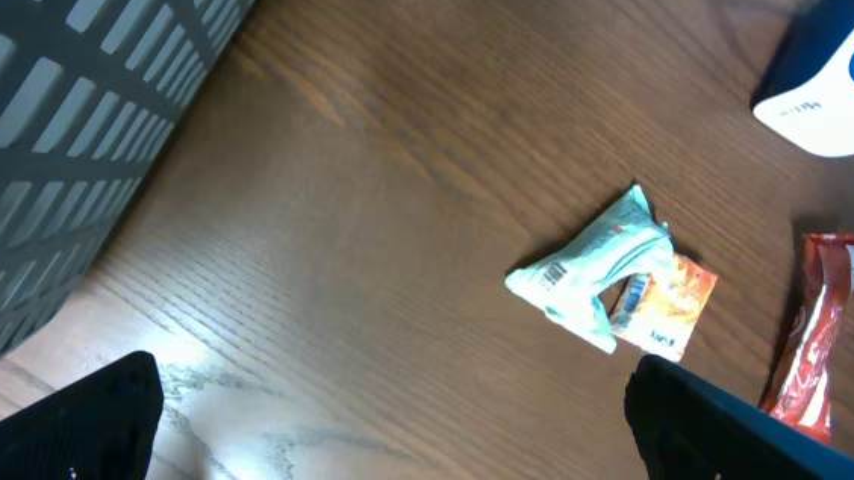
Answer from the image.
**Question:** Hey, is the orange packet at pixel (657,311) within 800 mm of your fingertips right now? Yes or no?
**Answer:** yes

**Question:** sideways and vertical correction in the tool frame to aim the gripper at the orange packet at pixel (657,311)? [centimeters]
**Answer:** To line the gripper up with the orange packet at pixel (657,311) in its own frame, it should move 19.8 cm to the right and 15.6 cm down.

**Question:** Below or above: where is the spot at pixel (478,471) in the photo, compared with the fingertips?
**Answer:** In the photo, the spot at pixel (478,471) is below the fingertips.

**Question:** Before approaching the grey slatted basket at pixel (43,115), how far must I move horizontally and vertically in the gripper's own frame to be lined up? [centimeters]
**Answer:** It's 10.3 cm to the left and 3.3 cm up.

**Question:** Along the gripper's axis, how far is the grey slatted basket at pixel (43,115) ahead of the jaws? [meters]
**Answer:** The grey slatted basket at pixel (43,115): 0.071 m.

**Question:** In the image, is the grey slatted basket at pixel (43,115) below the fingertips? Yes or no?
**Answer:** No.

